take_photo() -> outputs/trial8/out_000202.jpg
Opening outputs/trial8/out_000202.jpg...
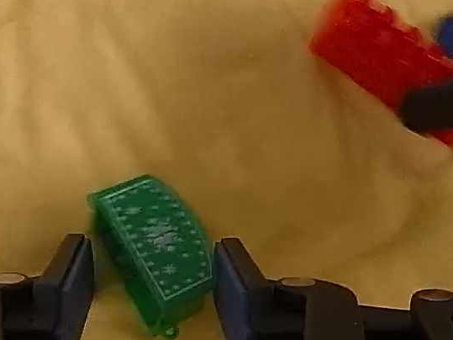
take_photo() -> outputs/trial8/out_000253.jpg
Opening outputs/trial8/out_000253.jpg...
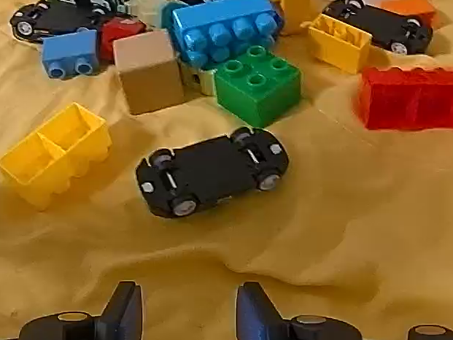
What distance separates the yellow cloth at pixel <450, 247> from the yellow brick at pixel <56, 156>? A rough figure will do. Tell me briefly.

Around 18 centimeters, point to point.

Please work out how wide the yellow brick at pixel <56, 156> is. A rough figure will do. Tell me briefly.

Somewhere near 3 centimeters.

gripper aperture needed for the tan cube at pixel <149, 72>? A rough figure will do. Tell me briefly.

The tan cube at pixel <149, 72>: about 3 centimeters.

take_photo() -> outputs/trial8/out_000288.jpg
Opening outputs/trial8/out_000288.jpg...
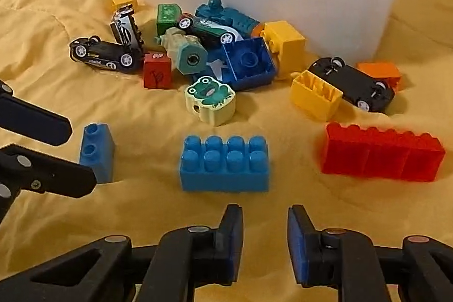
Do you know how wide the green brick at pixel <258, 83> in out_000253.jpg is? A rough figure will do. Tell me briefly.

4 centimeters or so.

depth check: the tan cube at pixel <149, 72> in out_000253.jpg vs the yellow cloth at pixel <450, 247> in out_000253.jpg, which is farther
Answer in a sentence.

It would be the tan cube.

